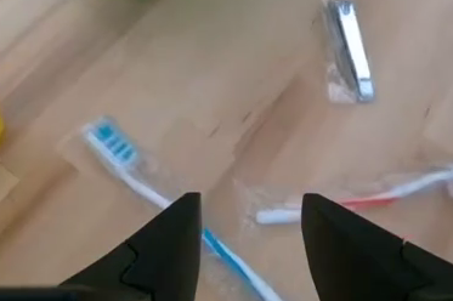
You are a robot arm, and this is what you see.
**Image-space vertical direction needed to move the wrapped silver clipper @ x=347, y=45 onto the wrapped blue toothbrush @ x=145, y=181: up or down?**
down

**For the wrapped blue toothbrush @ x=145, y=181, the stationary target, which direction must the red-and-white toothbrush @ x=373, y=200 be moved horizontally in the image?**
left

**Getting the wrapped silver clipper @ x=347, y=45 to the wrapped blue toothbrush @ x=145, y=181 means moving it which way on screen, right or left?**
left

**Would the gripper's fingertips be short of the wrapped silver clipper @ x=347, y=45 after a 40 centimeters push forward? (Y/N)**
N

